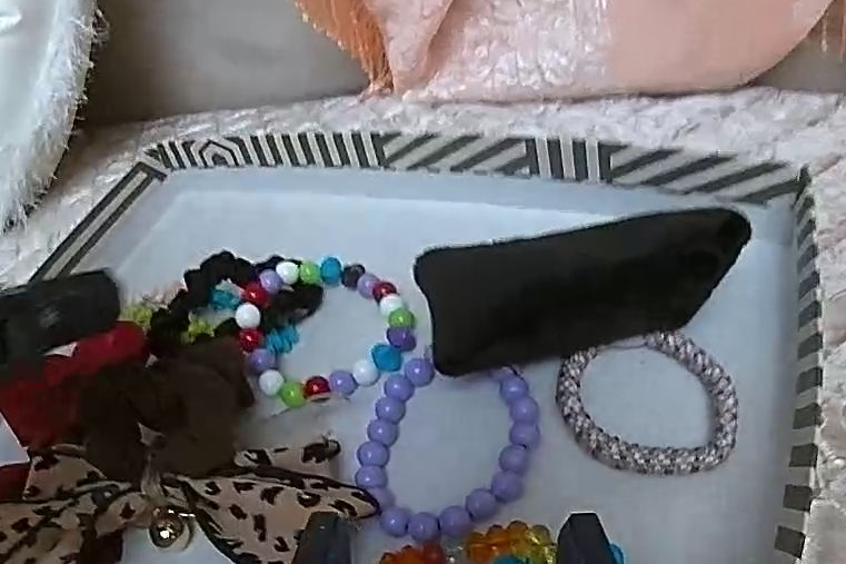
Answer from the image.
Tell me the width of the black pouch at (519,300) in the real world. 0.040m
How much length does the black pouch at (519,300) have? 0.100m
